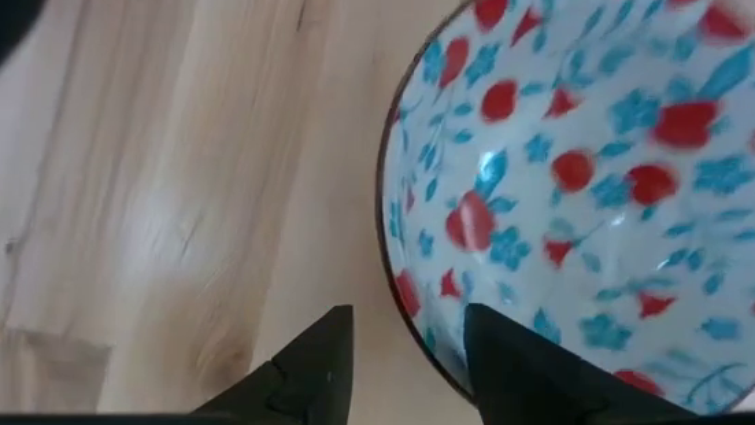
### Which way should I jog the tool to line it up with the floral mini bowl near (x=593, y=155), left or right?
right

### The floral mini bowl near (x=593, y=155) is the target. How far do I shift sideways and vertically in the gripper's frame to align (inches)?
right: 2.6 / up: 1.3

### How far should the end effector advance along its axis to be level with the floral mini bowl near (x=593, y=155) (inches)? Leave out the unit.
2.3

